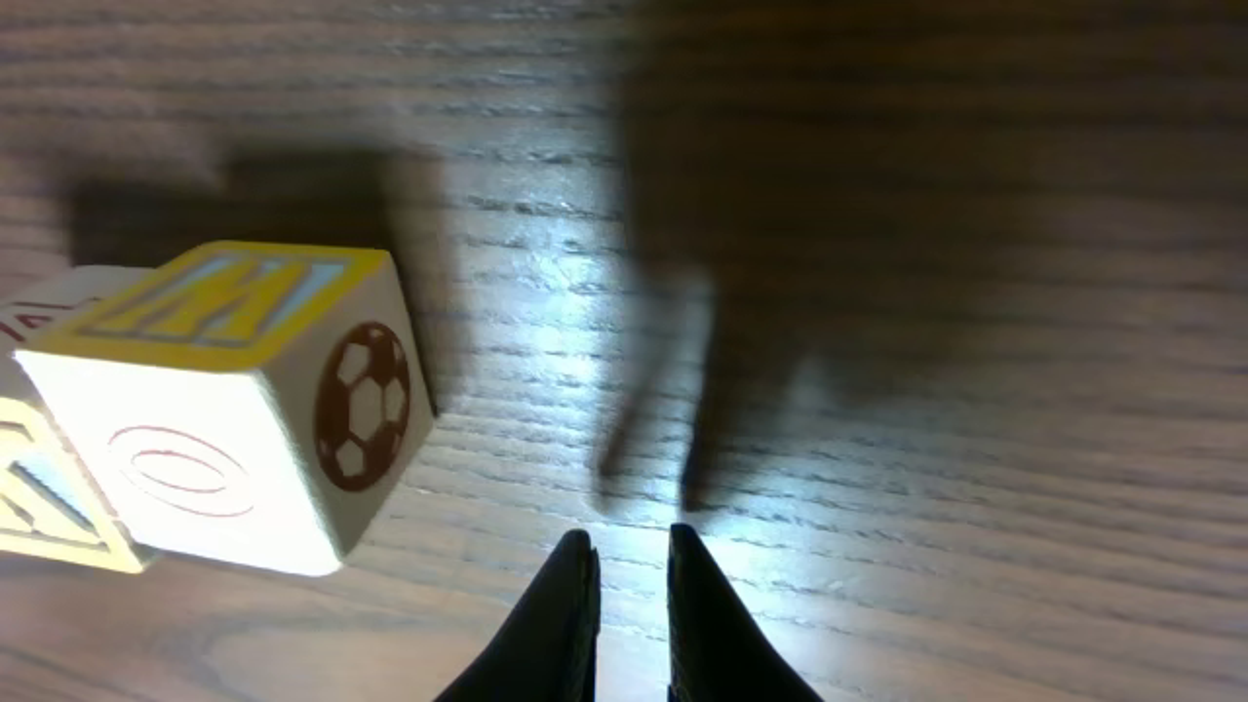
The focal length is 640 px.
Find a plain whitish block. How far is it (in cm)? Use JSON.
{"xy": [231, 381], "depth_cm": 6.2}
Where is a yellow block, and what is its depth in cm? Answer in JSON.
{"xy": [223, 305], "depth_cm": 7.2}
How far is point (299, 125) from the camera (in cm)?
7.7
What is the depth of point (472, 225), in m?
0.08
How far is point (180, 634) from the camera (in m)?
0.16
